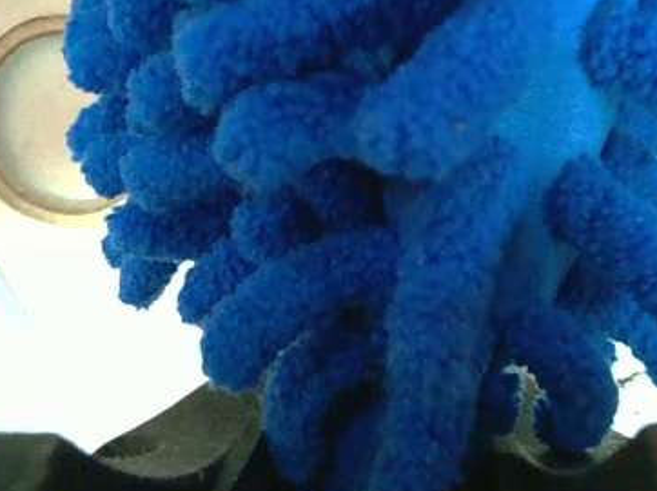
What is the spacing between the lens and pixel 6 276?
345 millimetres

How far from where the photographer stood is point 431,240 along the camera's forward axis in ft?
0.241

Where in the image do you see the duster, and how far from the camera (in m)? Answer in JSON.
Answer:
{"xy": [438, 66], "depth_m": 0.065}

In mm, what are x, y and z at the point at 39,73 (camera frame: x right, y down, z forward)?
(-129, -77, 327)

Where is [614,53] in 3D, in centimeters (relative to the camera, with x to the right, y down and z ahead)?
(3.0, -2.0, 7.2)

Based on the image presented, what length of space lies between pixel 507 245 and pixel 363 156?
2.0 centimetres

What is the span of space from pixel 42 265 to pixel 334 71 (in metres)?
0.301

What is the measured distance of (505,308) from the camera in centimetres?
7.9

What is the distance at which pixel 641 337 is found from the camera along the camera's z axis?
3.45 inches

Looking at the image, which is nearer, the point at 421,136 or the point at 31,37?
the point at 421,136

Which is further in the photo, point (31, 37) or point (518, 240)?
point (31, 37)

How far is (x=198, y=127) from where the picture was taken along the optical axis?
0.283 ft

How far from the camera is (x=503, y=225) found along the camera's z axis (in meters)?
0.073

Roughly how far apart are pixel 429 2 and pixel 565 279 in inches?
1.50

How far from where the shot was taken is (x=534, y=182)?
0.076 m

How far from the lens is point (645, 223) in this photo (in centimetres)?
7.6

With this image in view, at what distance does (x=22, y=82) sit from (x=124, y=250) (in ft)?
0.865

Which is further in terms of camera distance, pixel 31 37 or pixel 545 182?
pixel 31 37
